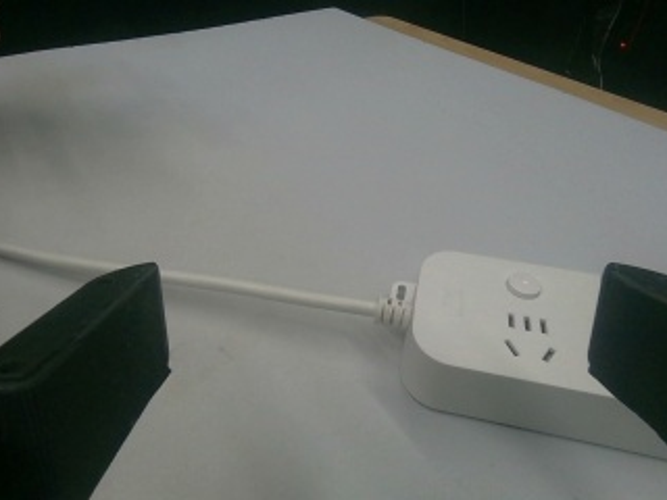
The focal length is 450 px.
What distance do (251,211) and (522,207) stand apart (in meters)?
0.176

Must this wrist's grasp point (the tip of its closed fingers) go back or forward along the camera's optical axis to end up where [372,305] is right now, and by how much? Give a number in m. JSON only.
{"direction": "forward", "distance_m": 0.090}

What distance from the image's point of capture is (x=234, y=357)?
20.2 centimetres

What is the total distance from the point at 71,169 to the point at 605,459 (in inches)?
13.80

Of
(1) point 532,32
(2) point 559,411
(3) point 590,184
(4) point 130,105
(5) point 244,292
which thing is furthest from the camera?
(1) point 532,32

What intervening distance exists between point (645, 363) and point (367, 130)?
329mm

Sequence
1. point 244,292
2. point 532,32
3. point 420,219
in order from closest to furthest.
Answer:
point 244,292, point 420,219, point 532,32

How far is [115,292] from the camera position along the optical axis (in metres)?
0.075

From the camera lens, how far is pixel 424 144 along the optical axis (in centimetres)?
36.3

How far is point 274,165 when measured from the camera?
1.080 feet

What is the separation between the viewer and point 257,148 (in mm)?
349

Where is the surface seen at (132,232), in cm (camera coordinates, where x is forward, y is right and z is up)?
(26.6, -11.9, 1.1)

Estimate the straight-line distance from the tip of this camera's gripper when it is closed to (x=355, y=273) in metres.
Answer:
0.133

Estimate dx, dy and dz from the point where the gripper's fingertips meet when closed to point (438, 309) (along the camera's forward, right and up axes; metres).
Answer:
(0.074, 0.035, -0.018)

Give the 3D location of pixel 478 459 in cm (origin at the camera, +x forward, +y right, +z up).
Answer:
(17.0, 5.4, -7.9)

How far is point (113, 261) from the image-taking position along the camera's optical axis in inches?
9.72

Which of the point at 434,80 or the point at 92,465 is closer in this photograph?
the point at 92,465

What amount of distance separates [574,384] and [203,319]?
0.523 feet

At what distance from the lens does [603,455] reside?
17.3cm

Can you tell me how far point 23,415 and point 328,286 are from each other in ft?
0.618

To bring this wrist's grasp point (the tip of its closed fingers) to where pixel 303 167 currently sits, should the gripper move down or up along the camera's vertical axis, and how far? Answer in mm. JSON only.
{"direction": "up", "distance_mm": 66}

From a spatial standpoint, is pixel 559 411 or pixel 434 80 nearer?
pixel 559 411

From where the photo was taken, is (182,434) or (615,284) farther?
(182,434)

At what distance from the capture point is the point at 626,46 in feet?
5.995

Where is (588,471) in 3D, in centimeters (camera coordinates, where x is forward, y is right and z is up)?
(16.8, 9.4, -8.2)

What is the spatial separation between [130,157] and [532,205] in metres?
0.287

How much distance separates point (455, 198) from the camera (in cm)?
30.3
